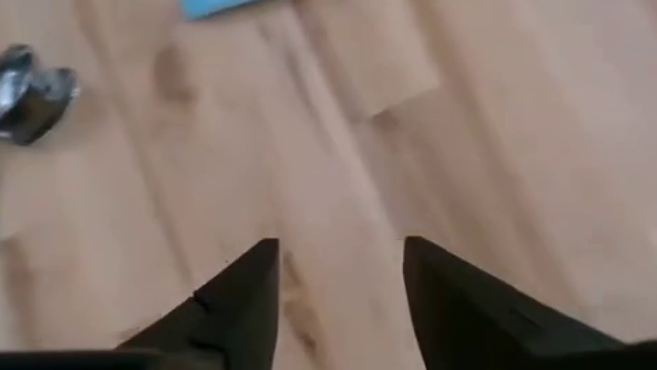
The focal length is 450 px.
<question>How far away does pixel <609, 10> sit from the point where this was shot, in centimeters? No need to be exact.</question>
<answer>19</answer>
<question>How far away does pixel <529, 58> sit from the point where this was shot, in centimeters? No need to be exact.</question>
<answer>19</answer>
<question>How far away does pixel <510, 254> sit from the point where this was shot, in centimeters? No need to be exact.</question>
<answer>18</answer>
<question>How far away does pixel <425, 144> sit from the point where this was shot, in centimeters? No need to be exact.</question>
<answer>19</answer>
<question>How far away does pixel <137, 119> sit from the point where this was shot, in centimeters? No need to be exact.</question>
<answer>20</answer>
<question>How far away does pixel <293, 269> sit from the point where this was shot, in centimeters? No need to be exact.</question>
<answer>19</answer>
